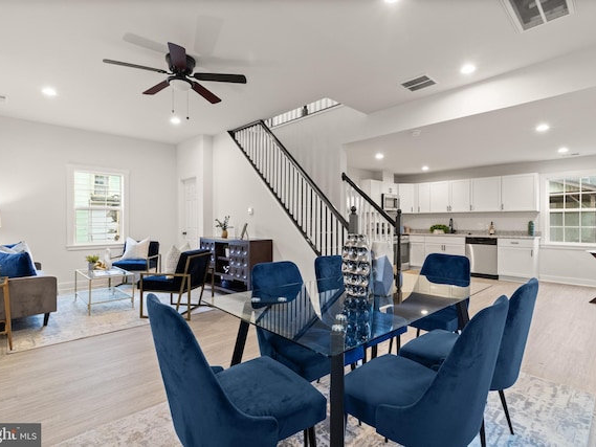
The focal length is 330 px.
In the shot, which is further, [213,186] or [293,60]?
[213,186]

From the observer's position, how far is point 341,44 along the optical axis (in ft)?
9.55

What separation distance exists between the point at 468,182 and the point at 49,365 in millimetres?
7798

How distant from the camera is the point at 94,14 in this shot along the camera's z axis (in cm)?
260

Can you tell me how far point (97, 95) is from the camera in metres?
4.31

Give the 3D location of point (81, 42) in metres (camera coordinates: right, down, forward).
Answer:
(-1.96, -1.64, 3.00)

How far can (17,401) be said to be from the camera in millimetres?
2229

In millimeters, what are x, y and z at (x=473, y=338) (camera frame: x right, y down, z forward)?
(580, 379, 1069)

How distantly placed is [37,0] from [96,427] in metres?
2.98

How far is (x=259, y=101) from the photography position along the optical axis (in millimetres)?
4432

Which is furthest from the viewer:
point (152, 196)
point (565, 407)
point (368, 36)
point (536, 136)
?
point (152, 196)

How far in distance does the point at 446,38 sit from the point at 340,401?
291 centimetres

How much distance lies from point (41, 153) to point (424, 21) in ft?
20.0

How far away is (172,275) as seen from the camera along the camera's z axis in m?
3.96

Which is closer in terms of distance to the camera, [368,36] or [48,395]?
[48,395]

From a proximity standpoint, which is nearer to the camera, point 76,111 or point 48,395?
point 48,395

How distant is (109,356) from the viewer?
2956 mm

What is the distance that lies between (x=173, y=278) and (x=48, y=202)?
3232 millimetres

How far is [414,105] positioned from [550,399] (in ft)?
10.8

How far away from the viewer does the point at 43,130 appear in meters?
5.57

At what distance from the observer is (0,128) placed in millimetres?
5193

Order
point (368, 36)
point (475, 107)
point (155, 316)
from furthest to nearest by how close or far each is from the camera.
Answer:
point (475, 107), point (368, 36), point (155, 316)

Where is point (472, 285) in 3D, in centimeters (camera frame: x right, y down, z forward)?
(139, 49, 257)
